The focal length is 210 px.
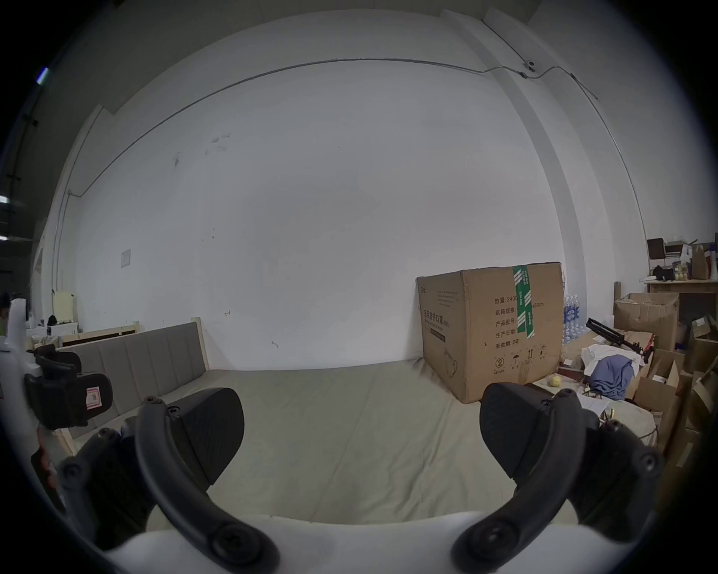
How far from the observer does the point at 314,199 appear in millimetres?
1275

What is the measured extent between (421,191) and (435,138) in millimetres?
498

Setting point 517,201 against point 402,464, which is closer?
point 402,464

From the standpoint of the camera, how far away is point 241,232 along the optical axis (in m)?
1.273

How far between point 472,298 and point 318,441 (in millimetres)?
684

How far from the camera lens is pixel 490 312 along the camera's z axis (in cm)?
64.8

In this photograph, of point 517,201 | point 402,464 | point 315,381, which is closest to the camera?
point 402,464

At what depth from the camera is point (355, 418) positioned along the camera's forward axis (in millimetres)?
668

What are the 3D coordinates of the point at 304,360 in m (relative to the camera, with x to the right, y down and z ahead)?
(-0.338, 0.463, 1.262)

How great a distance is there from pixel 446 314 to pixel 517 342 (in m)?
0.321

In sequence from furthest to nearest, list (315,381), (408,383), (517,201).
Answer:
(517,201)
(315,381)
(408,383)

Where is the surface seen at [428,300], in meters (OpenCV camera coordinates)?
(0.362, 0.067, 1.063)

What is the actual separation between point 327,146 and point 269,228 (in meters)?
0.703

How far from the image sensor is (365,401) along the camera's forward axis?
79.4 cm

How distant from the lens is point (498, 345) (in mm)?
646

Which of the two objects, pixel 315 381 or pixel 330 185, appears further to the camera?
pixel 330 185

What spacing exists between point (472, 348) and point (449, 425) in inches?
10.70

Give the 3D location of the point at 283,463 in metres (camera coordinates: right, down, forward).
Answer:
(-0.210, 0.489, 0.434)

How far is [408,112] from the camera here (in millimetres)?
1262

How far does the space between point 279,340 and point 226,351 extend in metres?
0.442

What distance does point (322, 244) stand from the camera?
1.275 metres

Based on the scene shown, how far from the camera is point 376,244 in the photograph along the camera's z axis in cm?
127.3

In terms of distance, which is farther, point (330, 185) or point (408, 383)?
point (330, 185)
